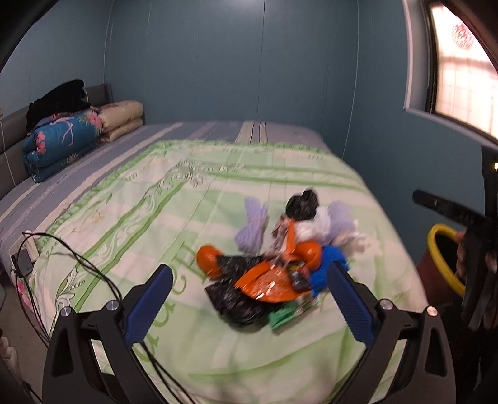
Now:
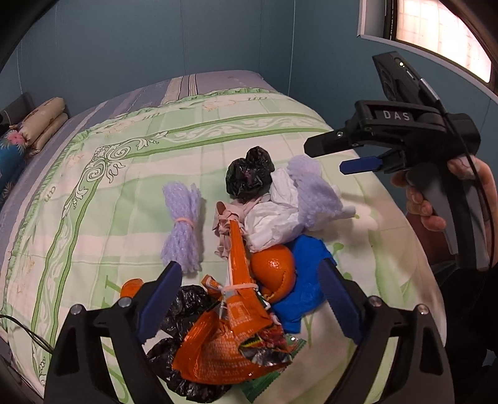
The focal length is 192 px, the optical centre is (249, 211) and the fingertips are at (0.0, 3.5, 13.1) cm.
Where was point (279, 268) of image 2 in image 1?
[312, 251]
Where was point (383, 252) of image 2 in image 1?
[384, 269]
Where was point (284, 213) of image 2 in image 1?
[320, 228]
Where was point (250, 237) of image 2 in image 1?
[298, 234]
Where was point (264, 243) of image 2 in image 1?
[305, 240]
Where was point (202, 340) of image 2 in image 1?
[259, 273]
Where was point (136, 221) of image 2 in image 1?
[214, 216]
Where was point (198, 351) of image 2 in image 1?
[255, 278]
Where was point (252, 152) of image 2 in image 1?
[306, 192]
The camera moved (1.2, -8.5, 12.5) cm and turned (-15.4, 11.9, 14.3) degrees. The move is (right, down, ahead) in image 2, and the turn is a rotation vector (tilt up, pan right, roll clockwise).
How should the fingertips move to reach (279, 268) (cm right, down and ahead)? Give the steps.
Same point in image 1: (312, 251)
Lens distortion: small
Without the rotation = (312, 251) rotated by (15.4, -11.9, -14.3) degrees = (271, 188)
Shift in y = 188 - 268 = -80 px
Pixels from centre = 188 - 211 = -23 px
Depth = (focal length * move down - pixels from centre * move ahead) / shift = (192 * (-8.5) - (-23) * 12.5) / (-80) = (-1632 - (-287.5)) / (-80) = -1344.5 / (-80) = 16.8 cm
Right of the camera ≈ 2.8 cm
Down from the camera ≈ 5.2 cm
From the fingertips = (right, down, depth) - fingertips = (2.8, 5.2, 16.8) - (0.0, 3.5, 13.1) = (2.8, 1.7, 3.7) cm
Would closing now pinch that exact spot? no
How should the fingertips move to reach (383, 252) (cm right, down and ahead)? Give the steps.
Same point in image 1: (384, 269)
Lens distortion: noticeable, but triangulation still works here
Without the rotation = (384, 269) rotated by (15.4, -11.9, -14.3) degrees = (332, 187)
Shift in y = 187 - 252 = -65 px
Pixels from centre = 187 - 211 = -24 px
Depth = (focal length * move down - pixels from centre * move ahead) / shift = (192 * (-8.5) - (-24) * 12.5) / (-65) = (-1632 - (-300)) / (-65) = -1332 / (-65) = 20.5 cm
Right of the camera ≈ 18.0 cm
Down from the camera ≈ 5.5 cm
From the fingertips = (right, down, depth) - fingertips = (18.0, 5.5, 20.5) - (0.0, 3.5, 13.1) = (18.0, 2.0, 7.4) cm
Would closing now pinch that exact spot? no
